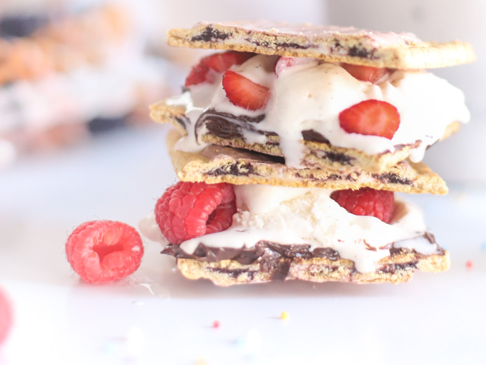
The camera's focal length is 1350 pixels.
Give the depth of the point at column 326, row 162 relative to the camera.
13.9 inches.
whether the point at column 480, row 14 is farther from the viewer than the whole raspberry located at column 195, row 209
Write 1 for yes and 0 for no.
1
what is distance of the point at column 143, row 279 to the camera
14.2 inches.
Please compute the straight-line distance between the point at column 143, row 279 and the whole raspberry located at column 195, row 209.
1.1 inches.
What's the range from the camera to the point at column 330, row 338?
13.1 inches.
